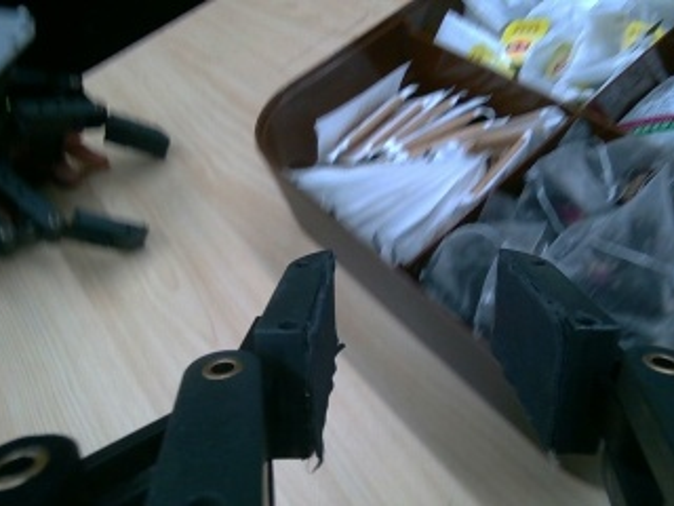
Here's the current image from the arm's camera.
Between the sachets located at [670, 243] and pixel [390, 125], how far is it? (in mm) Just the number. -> 153
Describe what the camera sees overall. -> A dark brown divided tray sits on a light wood-grain surface, holding white and tan paper packets, translucent pouches and white packets with yellow markings. Two black gripper fingers are in the foreground. Another black gripper-like device is at the upper left.
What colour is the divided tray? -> Dark brown
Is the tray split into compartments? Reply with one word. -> Yes
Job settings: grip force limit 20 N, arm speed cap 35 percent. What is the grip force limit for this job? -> The grip force limit is 20 N.
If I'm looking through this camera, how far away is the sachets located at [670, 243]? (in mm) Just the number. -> 161
